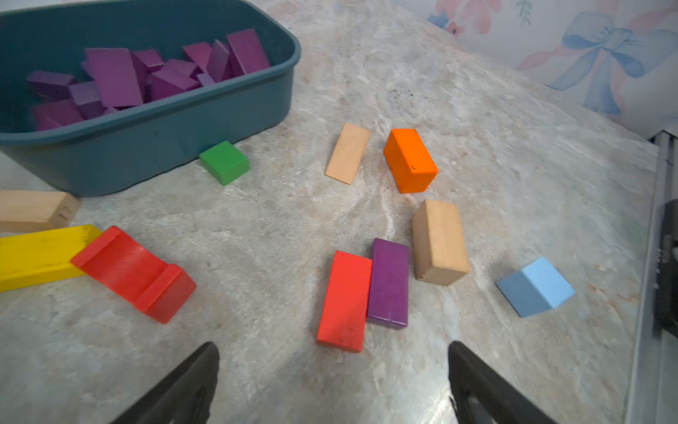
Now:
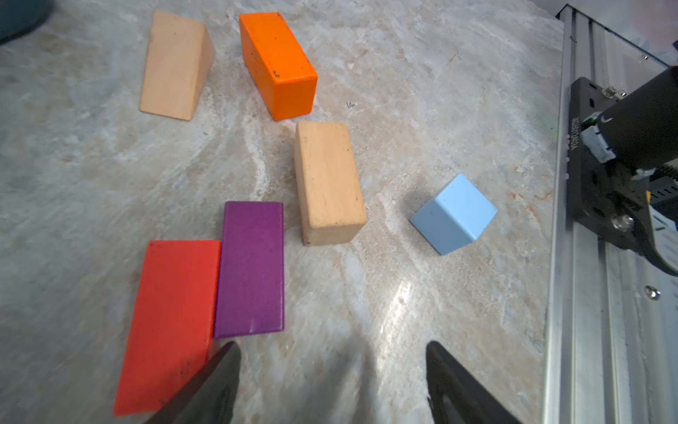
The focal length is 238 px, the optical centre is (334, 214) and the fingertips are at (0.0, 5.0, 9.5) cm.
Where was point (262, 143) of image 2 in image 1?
[392, 206]
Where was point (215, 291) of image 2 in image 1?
[368, 289]
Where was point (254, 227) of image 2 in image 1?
[392, 257]
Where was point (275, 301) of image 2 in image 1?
[403, 307]
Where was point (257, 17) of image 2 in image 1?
[402, 131]
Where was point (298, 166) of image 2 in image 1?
[421, 226]
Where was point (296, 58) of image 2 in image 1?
[426, 159]
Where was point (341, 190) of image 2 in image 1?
[453, 247]
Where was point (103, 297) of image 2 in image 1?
[303, 275]
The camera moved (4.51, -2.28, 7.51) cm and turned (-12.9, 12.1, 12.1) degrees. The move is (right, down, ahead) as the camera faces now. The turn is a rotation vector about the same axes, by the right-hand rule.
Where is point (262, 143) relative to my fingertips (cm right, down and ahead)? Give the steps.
In image 1: (392, 206)
Lens distortion: small
Without the rotation = (392, 206) rotated by (12.9, -12.1, -12.1) degrees = (333, 145)
Shift in x = 333 - 262 = 71 px
Pixels from centre = 333 - 334 = -1 px
Depth = (focal length * move right - pixels from centre * move ahead) / shift = (238 * 4.51 - (-1) * 7.51) / 71 = (1073.38 - (-7.51)) / 71 = 1080.89 / 71 = 15.2 cm
Right of the camera: about -4.6 cm
Down from the camera: about -4.3 cm
From the fingertips = (right, down, depth) - fingertips = (-4.6, -4.3, 15.2) - (0.0, 5.0, 9.5) = (-4.6, -9.3, 5.7) cm
If I closed now, would that point be between the fingertips? no
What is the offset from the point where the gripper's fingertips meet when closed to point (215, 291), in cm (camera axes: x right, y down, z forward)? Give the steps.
In image 1: (368, 289)
Lens distortion: small
Without the rotation = (368, 289) rotated by (12.9, -12.1, -12.1) degrees = (326, 230)
Shift in x = 326 - 215 = 111 px
Pixels from centre = 326 - 334 = -8 px
Depth = (focal length * move right - pixels from centre * move ahead) / shift = (238 * 4.51 - (-8) * 7.51) / 111 = (1073.38 - (-60.08)) / 111 = 1133.46 / 111 = 10.2 cm
Right of the camera: about -5.1 cm
Down from the camera: about 3.1 cm
From the fingertips = (right, down, depth) - fingertips = (-5.1, 3.1, 10.2) - (0.0, 5.0, 9.5) = (-5.1, -1.9, 0.7) cm
If I closed now, would that point be between the fingertips? no
